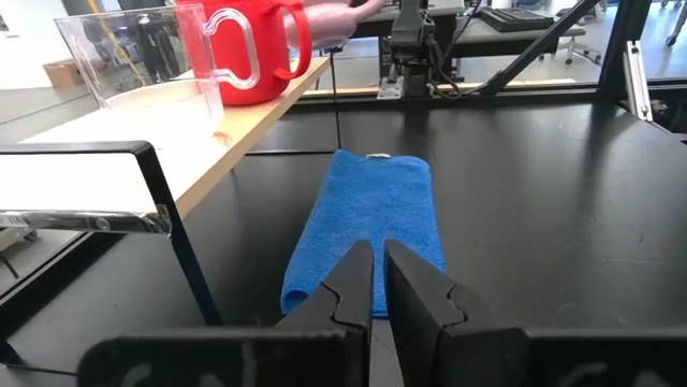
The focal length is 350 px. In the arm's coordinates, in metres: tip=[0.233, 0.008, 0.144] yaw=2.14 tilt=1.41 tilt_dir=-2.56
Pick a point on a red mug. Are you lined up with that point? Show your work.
Red mug: pixel (253, 74)
Going straight down, the gripper lands: below the picture
Offset right in the picture ≈ -0.066 m
Offset up in the picture ≈ 0.140 m
Picture right, in the arm's axes = (cos(yaw), sin(yaw)) = (cos(2.14), sin(2.14)) = (-0.539, 0.842)
Picture up, in the arm's axes = (-sin(yaw), cos(yaw)) = (-0.842, -0.539)
Move = offset right × picture right + offset up × picture up = -0.066 × (-0.539, 0.842) + 0.140 × (-0.842, -0.539) = (-0.082, -0.131) m
Goal = tip + move = (0.233, 0.008) + (-0.082, -0.131) = (0.151, -0.123) m
Length of the move = √((-0.082)² + (-0.131)²) = 0.155 m
Lined up (within 0.02 m)? 0.155 ≥ 0.02, so no
